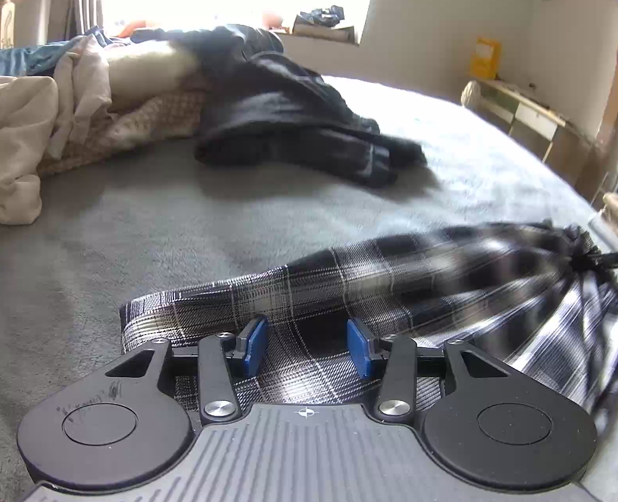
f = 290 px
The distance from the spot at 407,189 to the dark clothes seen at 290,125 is 5.8 in.
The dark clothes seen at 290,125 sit 11.3 in from the camera.
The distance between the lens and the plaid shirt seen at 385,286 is 7.2 in.
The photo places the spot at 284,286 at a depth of 6.7 in.
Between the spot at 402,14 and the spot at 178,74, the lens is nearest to the spot at 178,74.
